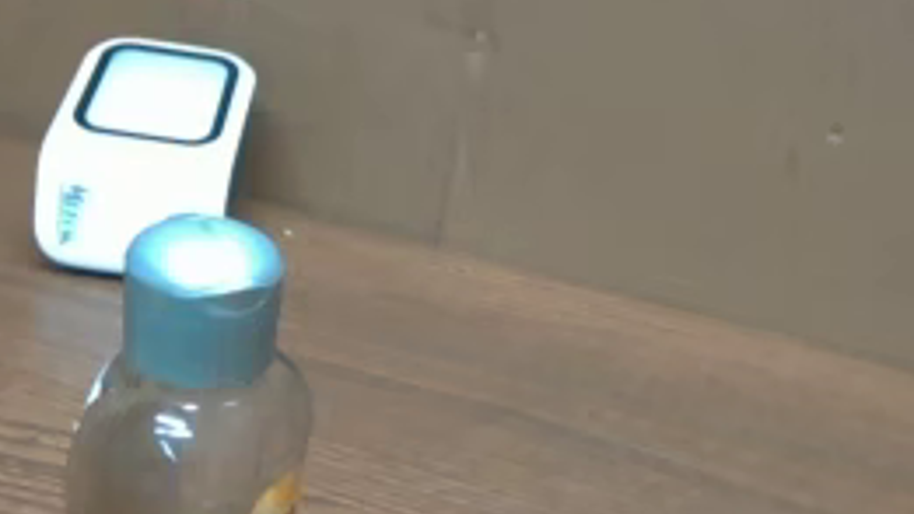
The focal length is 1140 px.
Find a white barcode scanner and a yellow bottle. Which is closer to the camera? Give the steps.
White barcode scanner: at (145, 134), depth ≈ 55.2 cm
Yellow bottle: at (201, 410), depth ≈ 22.3 cm
Depths: 22.3 < 55.2
Answer: yellow bottle
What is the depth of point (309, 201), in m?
0.68
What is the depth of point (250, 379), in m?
0.23
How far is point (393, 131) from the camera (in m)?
0.65
